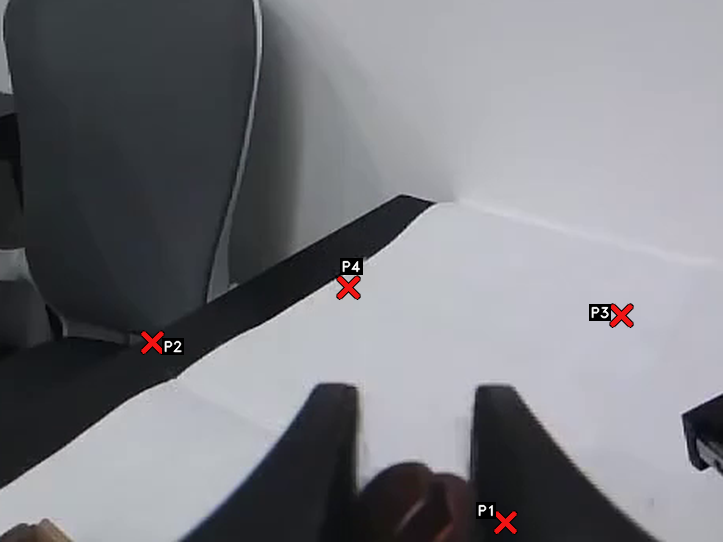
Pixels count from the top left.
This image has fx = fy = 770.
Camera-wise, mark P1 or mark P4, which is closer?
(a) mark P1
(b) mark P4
(a)
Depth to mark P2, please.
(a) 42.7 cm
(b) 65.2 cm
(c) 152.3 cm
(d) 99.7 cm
(b)
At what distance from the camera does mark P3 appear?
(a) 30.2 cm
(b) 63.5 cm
(b)
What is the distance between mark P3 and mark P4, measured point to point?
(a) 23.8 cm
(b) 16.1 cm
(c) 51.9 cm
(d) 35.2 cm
(a)
